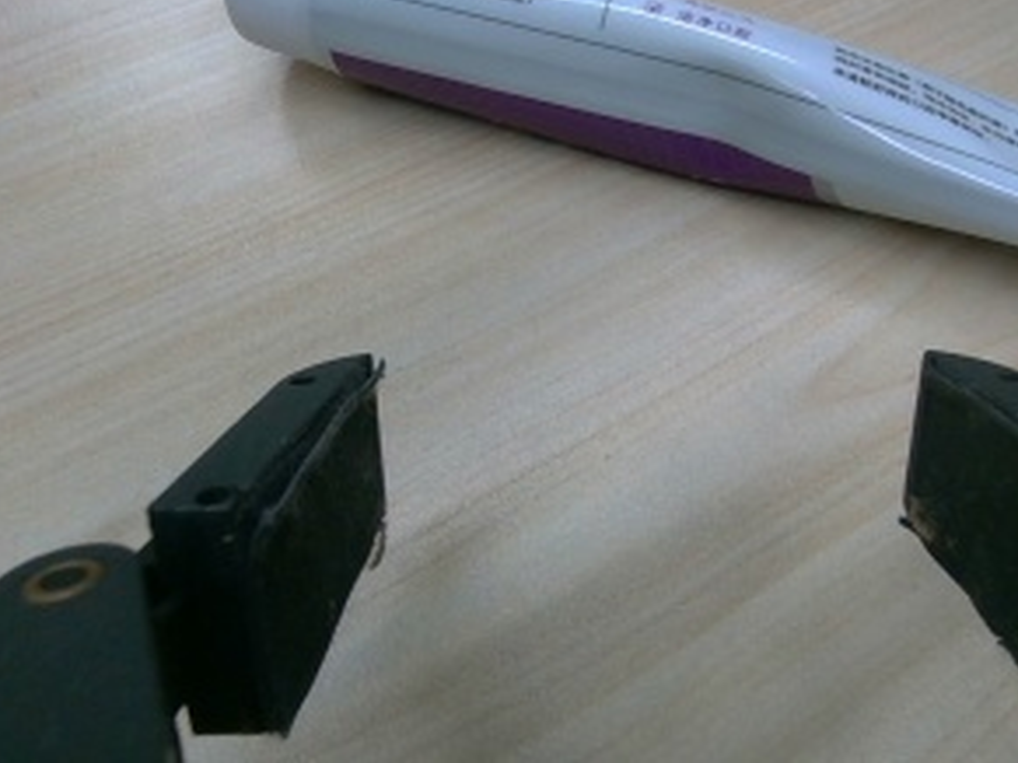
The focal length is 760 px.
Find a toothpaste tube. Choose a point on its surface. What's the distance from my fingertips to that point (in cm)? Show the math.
Where the fingertips would meet: at (652, 393), depth ~ 11.4 cm
Toothpaste tube: at (666, 82), depth ~ 14.3 cm
Ahead = object depth - fingertip depth = 14.3 - 11.4 = 2.9 cm
Right of the fingertips ~ 0.5 cm
Down from the fingertips ~ -5.7 cm
Total distance = sqrt(ahead**2 + right**2 + down**2) = sqrt(2.9**2 + 0.5**2 + (-5.7)**2) = 6.4 cm
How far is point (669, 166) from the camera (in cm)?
15.6
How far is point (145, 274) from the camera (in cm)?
14.3
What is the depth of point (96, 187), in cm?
15.3
